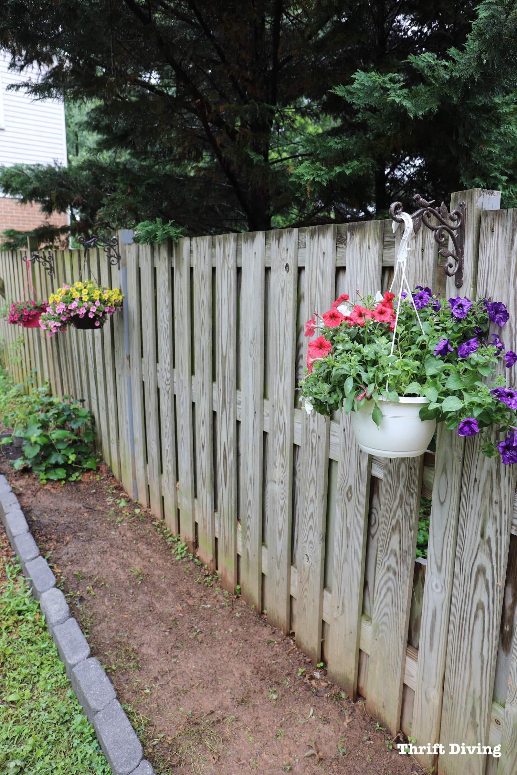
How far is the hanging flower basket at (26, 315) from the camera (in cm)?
469.9
